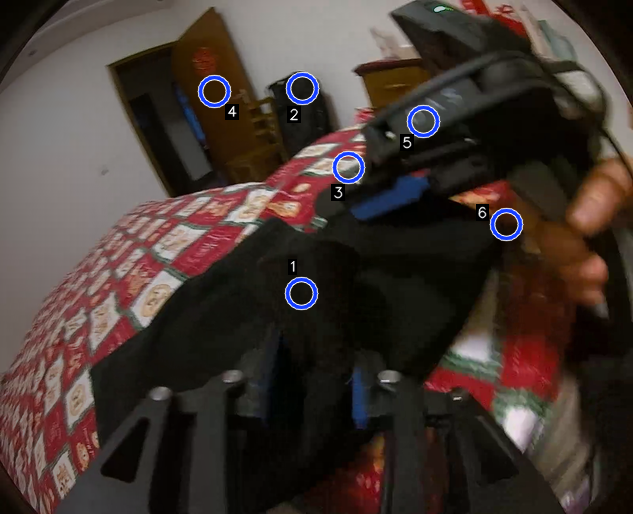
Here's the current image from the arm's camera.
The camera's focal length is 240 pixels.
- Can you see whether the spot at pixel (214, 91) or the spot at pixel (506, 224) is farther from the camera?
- The spot at pixel (214, 91)
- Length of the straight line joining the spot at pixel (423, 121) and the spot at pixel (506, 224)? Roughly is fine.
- 15cm
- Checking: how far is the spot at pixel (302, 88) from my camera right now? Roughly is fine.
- 142cm
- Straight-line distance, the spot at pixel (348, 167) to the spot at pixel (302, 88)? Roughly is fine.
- 164cm
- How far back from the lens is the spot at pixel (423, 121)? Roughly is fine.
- 7cm
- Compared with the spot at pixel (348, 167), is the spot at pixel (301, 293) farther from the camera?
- No
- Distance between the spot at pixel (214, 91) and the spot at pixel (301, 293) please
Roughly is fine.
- 260cm
